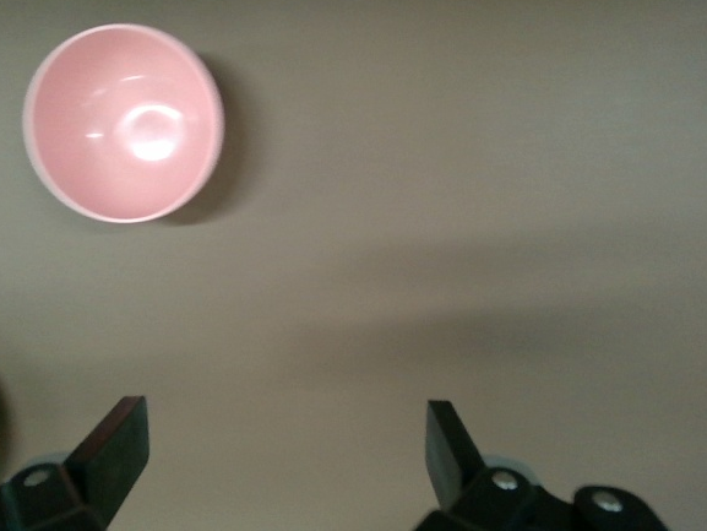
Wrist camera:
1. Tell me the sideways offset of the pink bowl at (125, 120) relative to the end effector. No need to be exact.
Left by 14 centimetres
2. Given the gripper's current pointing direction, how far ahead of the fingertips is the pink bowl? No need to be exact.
Around 23 centimetres
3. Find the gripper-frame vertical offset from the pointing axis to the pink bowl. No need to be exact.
Up by 13 centimetres
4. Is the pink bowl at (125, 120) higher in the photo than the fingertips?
Yes
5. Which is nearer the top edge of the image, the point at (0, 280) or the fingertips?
The point at (0, 280)
